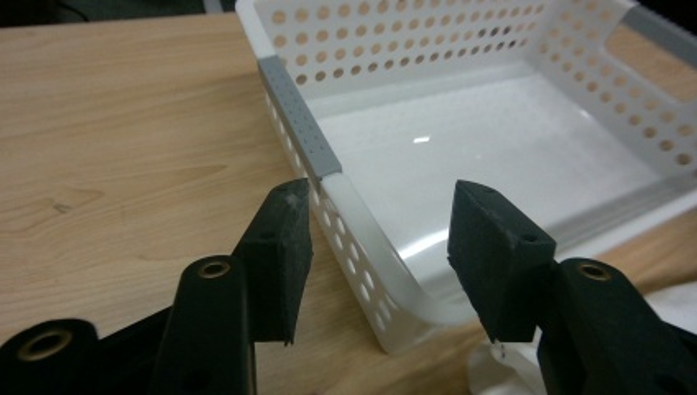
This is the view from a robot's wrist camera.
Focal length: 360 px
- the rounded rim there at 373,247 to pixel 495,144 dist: 21 centimeters
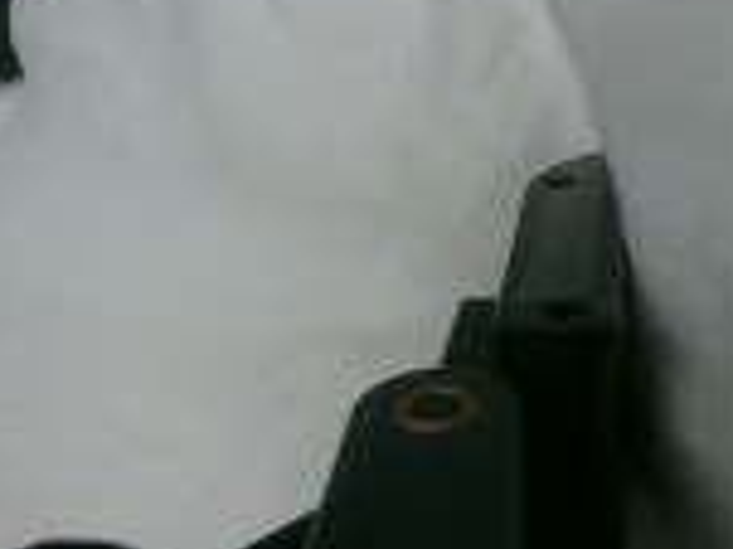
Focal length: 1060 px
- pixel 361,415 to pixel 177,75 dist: 9 centimeters
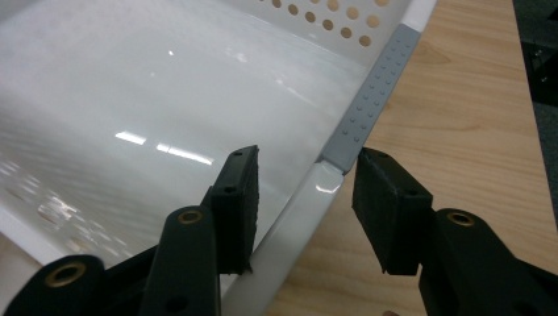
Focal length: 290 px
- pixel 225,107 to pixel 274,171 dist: 6 centimeters
